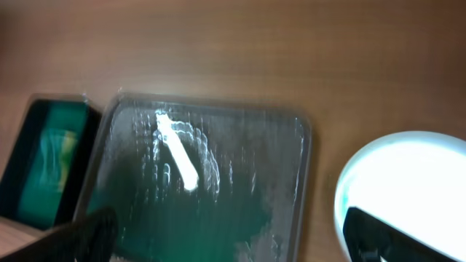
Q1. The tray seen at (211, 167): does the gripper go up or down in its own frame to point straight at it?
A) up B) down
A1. B

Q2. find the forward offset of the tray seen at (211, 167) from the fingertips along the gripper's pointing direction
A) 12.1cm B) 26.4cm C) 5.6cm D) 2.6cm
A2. B

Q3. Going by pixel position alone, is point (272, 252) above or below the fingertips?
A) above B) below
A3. B

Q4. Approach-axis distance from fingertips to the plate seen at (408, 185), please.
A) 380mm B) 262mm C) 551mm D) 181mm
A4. D

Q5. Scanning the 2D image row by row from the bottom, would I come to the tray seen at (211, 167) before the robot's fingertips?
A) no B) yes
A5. A

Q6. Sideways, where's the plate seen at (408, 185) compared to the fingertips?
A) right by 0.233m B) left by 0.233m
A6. A

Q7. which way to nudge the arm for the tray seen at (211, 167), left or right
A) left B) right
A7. A

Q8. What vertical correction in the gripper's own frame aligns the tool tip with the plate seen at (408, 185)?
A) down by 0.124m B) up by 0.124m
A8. A

